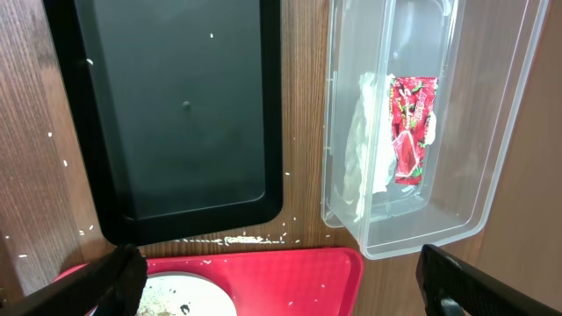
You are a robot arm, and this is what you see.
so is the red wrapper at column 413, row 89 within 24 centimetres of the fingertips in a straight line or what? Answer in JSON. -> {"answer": false}
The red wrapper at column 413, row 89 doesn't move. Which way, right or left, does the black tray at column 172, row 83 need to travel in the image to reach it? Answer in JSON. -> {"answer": "right"}
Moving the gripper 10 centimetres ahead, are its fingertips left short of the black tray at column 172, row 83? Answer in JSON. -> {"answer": true}
